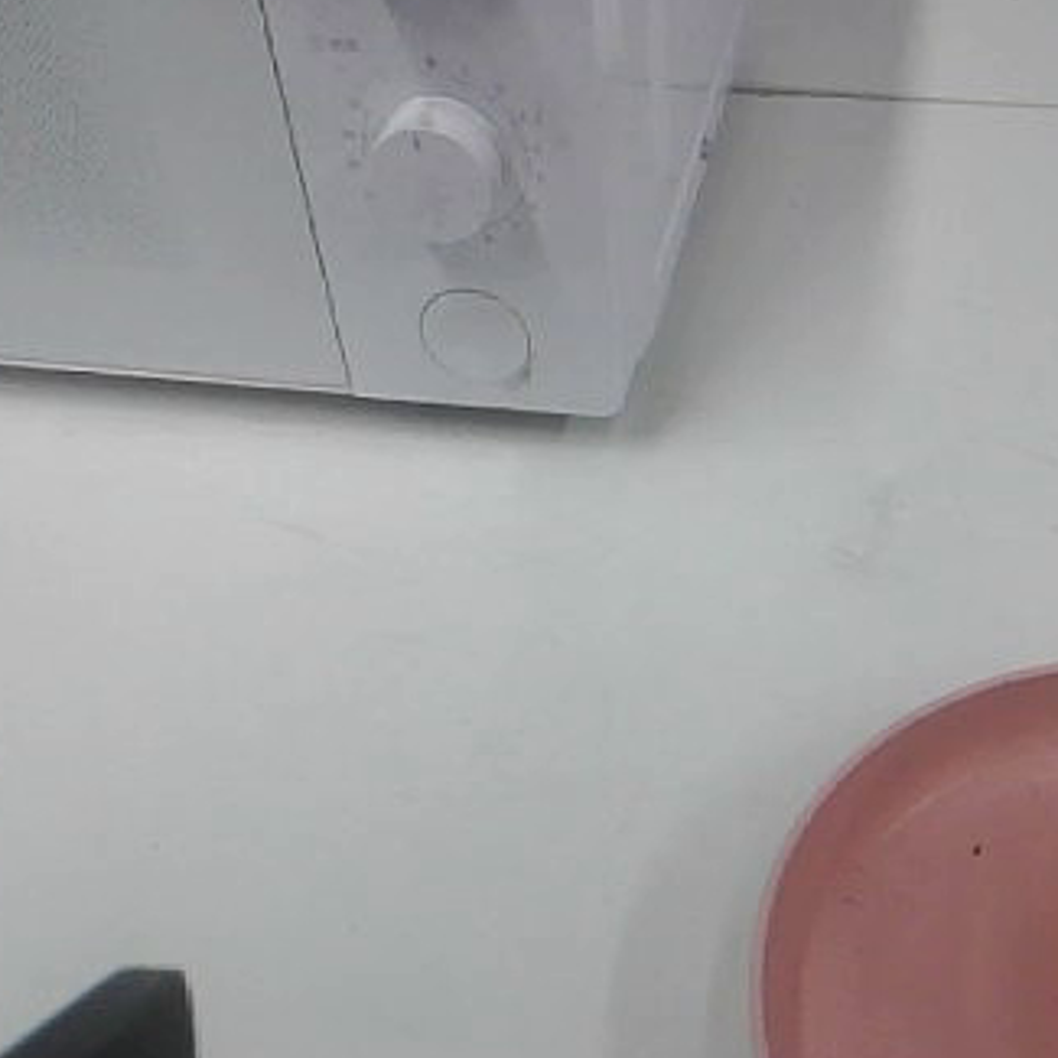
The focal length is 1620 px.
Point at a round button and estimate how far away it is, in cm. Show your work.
Pixel: (473, 336)
Edges: (424, 338), (529, 338)
Span in the image = 529 - 424 = 105 px
True span ~ 3.4 cm
Distance = focal length * true span / span in the image = 1620 * 3.4 / 105 = 52.5 cm
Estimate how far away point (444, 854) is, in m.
0.436
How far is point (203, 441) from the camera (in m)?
0.555
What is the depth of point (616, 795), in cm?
44.7
